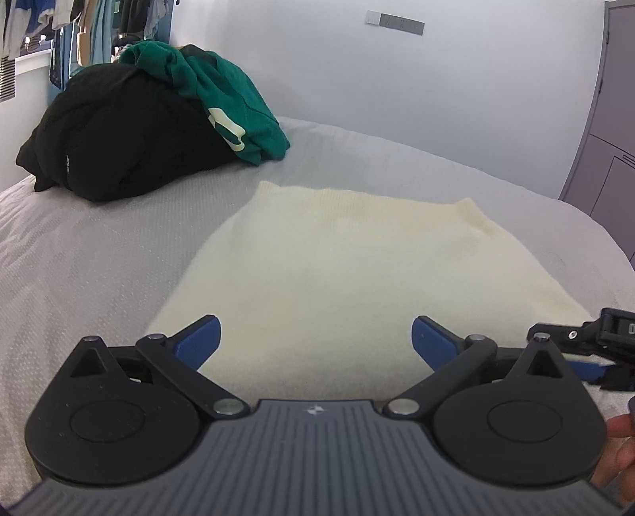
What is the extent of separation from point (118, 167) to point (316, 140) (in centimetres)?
51.9

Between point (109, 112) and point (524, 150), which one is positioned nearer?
point (109, 112)

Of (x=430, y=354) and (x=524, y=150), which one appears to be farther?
(x=524, y=150)

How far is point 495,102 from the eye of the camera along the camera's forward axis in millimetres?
1401

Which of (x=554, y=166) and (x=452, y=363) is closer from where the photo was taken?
(x=452, y=363)

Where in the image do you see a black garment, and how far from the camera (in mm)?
(115, 131), 357 mm

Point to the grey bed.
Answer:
(91, 254)

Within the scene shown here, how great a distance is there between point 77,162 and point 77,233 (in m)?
0.120

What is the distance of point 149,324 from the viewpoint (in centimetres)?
25.4

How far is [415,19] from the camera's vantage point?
4.252ft

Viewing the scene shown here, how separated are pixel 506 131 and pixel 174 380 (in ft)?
6.554

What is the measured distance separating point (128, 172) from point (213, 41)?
75.89 inches

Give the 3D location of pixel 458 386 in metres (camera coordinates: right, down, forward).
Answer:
(0.038, 0.038, 0.068)

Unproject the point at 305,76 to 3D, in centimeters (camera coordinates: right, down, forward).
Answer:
(-9.1, -112.0, 167.9)

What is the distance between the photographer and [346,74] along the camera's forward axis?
5.285 feet

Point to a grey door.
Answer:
[611, 118]

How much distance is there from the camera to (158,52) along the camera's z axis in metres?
0.375

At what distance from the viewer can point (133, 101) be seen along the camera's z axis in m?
0.373

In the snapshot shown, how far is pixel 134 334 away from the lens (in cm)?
23.9

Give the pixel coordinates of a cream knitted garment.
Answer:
[341,270]

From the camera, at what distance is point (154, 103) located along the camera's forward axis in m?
0.398
